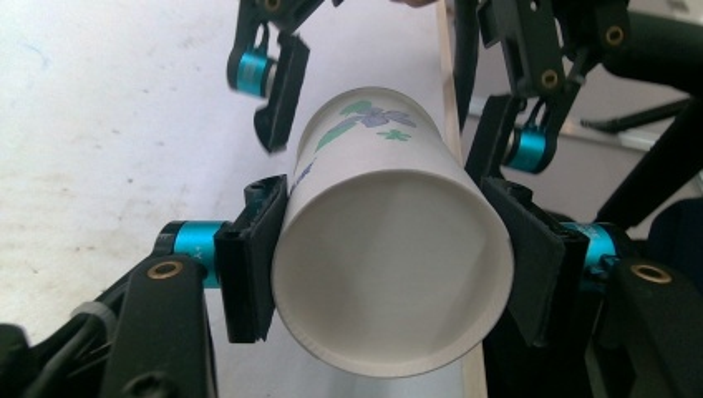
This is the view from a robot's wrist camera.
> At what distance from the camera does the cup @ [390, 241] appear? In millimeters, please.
79 mm.
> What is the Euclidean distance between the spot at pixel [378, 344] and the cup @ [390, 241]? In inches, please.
1.0 in.
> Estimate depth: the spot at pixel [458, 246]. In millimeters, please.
80 mm.
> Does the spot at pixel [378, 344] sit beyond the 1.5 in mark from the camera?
Yes.
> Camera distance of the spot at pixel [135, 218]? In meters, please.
0.204 m.
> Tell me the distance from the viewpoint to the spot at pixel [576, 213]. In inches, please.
37.6 in.
